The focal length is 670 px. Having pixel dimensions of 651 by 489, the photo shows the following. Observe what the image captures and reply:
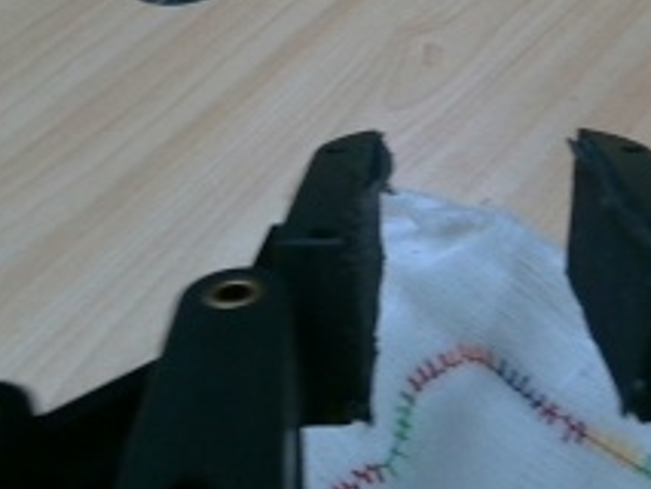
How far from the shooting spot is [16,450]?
6.7 cm

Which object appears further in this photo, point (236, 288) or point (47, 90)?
point (47, 90)

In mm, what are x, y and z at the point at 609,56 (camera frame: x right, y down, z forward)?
(84, -56, 183)

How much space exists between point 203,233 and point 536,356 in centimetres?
9.0

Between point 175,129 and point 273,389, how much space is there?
147 millimetres

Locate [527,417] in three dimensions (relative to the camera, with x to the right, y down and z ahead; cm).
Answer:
(4.4, 3.8, 14.2)

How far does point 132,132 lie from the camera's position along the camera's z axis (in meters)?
0.20

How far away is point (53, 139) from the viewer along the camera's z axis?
0.20 metres

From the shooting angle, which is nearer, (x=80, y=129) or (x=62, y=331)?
(x=62, y=331)

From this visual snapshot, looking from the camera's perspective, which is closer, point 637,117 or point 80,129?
point 637,117

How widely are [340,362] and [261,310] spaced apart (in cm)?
1.6

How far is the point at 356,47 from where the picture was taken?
0.20 m

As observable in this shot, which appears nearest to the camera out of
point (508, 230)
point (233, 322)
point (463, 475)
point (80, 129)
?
point (233, 322)

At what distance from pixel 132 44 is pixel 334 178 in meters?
0.15

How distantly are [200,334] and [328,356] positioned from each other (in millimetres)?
19

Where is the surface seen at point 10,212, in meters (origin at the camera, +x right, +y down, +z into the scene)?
(-0.084, -0.009, 0.195)

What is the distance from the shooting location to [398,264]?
16.5 centimetres

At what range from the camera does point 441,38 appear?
197 millimetres

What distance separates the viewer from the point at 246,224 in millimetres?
179

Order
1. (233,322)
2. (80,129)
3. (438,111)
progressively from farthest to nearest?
1. (80,129)
2. (438,111)
3. (233,322)

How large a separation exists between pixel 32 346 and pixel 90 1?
12.1 cm

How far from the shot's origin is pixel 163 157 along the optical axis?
0.639ft

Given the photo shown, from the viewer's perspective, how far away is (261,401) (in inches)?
2.52
